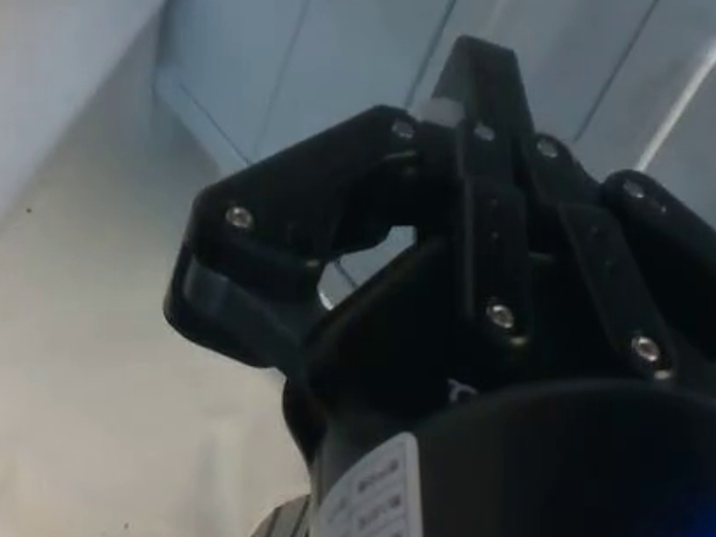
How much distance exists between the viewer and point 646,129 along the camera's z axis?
0.348m

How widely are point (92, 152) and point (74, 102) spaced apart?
0.059m

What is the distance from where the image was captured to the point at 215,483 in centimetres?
92.5

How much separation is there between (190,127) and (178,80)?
0.027 m

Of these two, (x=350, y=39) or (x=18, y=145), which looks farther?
(x=18, y=145)

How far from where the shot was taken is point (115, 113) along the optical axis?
0.579 meters

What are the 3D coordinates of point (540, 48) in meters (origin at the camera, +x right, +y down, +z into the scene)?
(0.064, -0.077, 0.375)

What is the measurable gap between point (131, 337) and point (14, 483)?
139 mm

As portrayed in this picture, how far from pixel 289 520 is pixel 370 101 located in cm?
73.3

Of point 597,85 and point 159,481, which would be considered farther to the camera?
point 159,481

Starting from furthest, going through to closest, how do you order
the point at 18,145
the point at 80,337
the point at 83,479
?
the point at 83,479
the point at 80,337
the point at 18,145

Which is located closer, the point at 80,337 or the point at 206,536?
the point at 80,337

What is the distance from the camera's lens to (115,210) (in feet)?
2.071

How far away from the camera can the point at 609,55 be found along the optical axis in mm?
353

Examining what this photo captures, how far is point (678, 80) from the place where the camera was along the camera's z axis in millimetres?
335

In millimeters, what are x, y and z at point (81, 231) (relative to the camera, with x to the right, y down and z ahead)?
(-163, -22, 627)

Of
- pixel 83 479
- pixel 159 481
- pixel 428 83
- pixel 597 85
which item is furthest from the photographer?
pixel 159 481

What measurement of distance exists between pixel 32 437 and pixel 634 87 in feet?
1.734

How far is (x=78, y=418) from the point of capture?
754 millimetres

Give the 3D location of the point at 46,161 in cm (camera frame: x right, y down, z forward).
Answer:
(-16.1, -5.5, 54.8)

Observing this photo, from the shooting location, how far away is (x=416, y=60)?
42.5 centimetres

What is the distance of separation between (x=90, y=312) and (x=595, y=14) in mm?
427

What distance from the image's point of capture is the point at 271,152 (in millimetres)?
514
